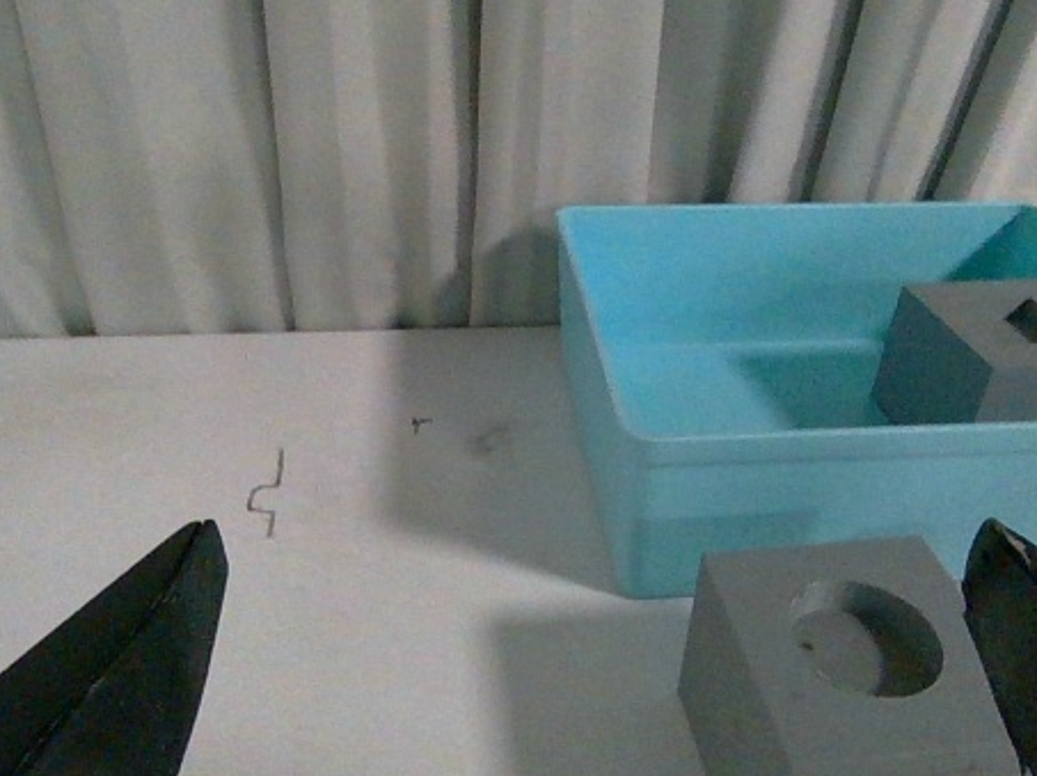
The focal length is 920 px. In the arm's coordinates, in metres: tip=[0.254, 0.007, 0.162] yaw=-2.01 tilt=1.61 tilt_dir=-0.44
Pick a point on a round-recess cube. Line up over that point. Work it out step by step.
Round-recess cube: pixel (861, 726)
Where the gripper would land: below the picture
Offset right in the picture ≈ 0.110 m
Offset up in the picture ≈ 0.109 m
Picture right, in the arm's axes = (cos(yaw), sin(yaw)) = (cos(-2.01), sin(-2.01)) = (-0.425, -0.905)
Picture up, in the arm's axes = (-sin(yaw), cos(yaw)) = (0.905, -0.425)
Move = offset right × picture right + offset up × picture up = 0.110 × (-0.425, -0.905) + 0.109 × (0.905, -0.425) = (0.052, -0.146) m
New position = tip + move = (0.254, 0.007) + (0.052, -0.146) = (0.306, -0.139) m
Distance to move = √(0.052² + (-0.146)²) = 0.155 m
Lined up already (within 0.02 m)? 0.155 ≥ 0.02, so no
